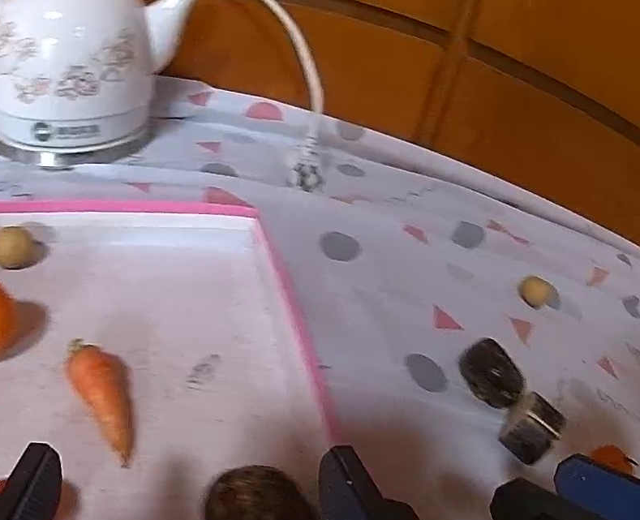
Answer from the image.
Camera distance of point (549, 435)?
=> Approximately 0.243 metres.
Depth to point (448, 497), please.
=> Close to 0.223 metres.
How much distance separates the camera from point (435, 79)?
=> Depth: 0.510 metres.
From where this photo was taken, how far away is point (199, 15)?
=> It's roughly 0.462 metres from the lens.
